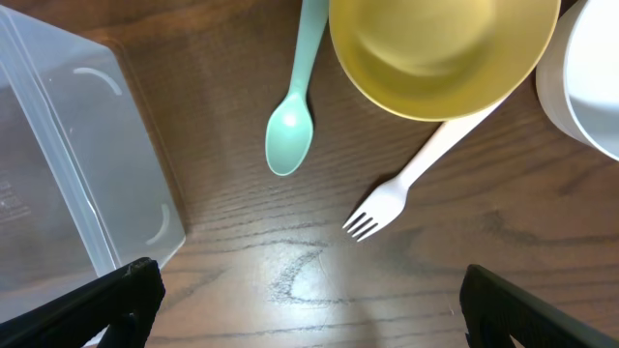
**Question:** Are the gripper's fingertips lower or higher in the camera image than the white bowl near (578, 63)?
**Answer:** Lower.

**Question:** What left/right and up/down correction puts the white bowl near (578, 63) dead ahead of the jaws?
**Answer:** Right: 7.0 inches / up: 2.0 inches.

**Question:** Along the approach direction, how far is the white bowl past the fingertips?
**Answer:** 5.7 inches.

